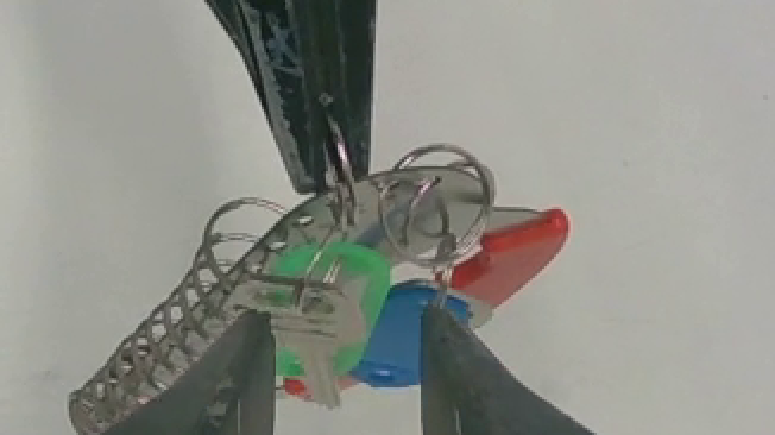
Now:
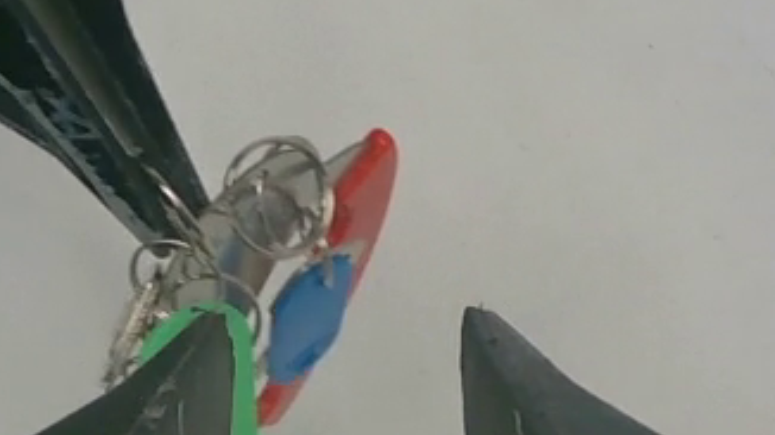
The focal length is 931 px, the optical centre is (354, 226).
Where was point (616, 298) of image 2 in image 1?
[688, 331]
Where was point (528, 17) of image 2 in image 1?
[654, 38]
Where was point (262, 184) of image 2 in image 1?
moved
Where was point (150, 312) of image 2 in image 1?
moved
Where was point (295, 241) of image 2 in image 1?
moved
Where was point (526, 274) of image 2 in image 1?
[608, 287]
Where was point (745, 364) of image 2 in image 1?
out of view
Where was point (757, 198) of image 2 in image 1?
out of view
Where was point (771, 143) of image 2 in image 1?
out of view
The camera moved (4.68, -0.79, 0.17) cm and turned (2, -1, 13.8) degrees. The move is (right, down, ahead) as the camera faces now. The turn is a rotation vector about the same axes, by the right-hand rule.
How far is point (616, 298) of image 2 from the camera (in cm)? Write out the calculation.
Same point in image 1: (688, 331)
Lens distortion: small
Corrected for the turn = (688, 331) rotated by (-2, 1, -13.8) degrees = (727, 279)
Parallax in x = 727 - 616 = 111 px
Pixels from centre = 727 - 354 = 373 px
Depth = (focal length * move right - pixels from centre * move ahead) / parallax = (931 * 4.68 - 373 * 0.17) / 111 = (4357.08 - 63.41) / 111 = 4293.67 / 111 = 38.7 cm
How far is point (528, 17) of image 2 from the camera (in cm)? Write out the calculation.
Same point in image 1: (654, 38)
Lens distortion: small
Corrected for the turn = (654, 38) rotated by (-2, 1, -13.8) degrees = (620, 3)
Parallax in x = 620 - 528 = 92 px
Pixels from centre = 620 - 354 = 266 px
Depth = (focal length * move right - pixels from centre * move ahead) / parallax = (931 * 4.68 - 266 * 0.17) / 92 = (4357.08 - 45.22) / 92 = 4311.86 / 92 = 46.9 cm
